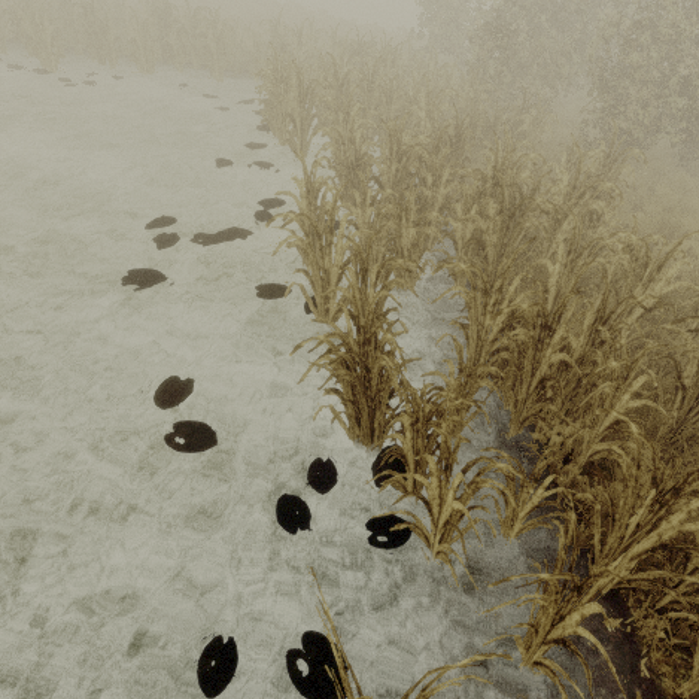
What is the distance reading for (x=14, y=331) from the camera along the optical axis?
6.08 meters

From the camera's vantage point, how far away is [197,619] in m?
3.92

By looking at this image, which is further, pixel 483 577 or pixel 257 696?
pixel 483 577

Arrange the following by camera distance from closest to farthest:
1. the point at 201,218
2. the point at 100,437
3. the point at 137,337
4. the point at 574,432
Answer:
the point at 574,432
the point at 100,437
the point at 137,337
the point at 201,218

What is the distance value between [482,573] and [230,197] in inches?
305

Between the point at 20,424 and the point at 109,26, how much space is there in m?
13.5

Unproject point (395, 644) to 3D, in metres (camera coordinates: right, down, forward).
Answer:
(0.36, 2.17, 3.73)

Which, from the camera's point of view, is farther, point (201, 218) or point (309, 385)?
point (201, 218)

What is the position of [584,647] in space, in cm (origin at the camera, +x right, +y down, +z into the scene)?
(177, 221, 365)

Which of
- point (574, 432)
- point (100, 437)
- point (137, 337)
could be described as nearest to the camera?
point (574, 432)

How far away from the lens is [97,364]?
19.0 ft

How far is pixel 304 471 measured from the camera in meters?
4.82

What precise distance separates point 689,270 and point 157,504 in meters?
8.15

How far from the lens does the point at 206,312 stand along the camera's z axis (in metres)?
6.63

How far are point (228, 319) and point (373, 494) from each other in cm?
320

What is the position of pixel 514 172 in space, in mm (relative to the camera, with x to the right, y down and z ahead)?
(2375, -2550, 6469)

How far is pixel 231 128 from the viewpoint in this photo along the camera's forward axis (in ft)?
38.6

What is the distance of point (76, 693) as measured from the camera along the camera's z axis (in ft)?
11.9

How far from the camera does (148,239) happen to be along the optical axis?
7.83 m

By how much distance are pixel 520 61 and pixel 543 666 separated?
49.5 feet

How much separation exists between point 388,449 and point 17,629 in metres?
3.04

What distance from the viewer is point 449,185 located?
23.4 feet

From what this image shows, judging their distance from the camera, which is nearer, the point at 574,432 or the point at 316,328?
the point at 574,432
